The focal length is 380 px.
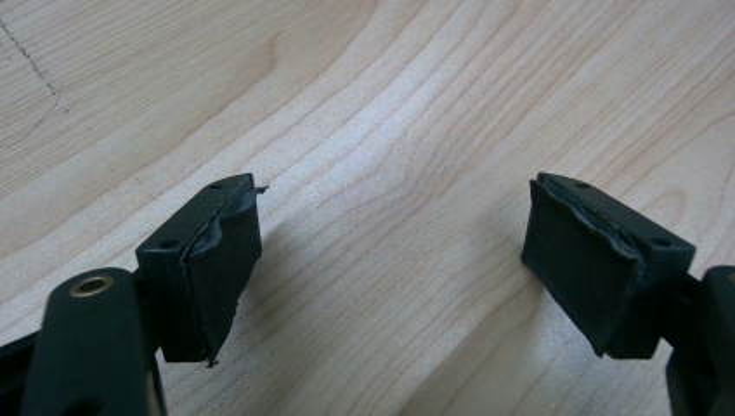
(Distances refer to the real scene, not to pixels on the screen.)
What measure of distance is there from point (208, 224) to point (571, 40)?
0.457 ft

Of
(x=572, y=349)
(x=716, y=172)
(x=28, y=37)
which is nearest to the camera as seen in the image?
(x=572, y=349)

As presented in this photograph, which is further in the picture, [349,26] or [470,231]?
[349,26]

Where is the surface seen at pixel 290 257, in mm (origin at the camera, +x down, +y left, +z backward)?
(13, 21, -103)

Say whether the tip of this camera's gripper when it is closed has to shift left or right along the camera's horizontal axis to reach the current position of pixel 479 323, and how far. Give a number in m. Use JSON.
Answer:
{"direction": "right", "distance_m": 0.019}

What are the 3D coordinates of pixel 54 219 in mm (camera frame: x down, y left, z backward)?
(3, 89, -106)

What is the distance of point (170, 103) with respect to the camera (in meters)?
0.124

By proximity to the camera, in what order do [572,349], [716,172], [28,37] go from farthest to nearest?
[28,37], [716,172], [572,349]

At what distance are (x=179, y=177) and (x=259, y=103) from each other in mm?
35

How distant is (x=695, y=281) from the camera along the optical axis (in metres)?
0.061

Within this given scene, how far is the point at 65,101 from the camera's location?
0.407 feet

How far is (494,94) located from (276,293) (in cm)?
9.4

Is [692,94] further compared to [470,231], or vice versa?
[692,94]

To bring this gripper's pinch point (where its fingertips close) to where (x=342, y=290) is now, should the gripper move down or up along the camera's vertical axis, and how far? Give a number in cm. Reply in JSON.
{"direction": "down", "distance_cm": 2.0}

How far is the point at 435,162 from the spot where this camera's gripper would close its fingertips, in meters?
0.020

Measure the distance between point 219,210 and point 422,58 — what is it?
0.305 ft

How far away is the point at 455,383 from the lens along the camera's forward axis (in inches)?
3.52

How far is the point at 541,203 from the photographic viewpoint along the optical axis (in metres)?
0.083

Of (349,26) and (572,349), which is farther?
(349,26)

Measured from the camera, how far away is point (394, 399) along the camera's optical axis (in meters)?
0.088

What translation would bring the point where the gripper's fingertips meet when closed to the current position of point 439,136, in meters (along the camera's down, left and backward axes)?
(-0.025, -0.013, -0.008)

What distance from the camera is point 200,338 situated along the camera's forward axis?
0.218 ft

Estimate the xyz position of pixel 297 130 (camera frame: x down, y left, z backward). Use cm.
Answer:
(-2.5, 2.2, -12.0)

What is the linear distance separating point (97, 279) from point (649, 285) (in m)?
0.092

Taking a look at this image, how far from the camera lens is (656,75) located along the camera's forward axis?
5.10 inches

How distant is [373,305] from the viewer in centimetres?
9.7

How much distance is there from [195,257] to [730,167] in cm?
15.0
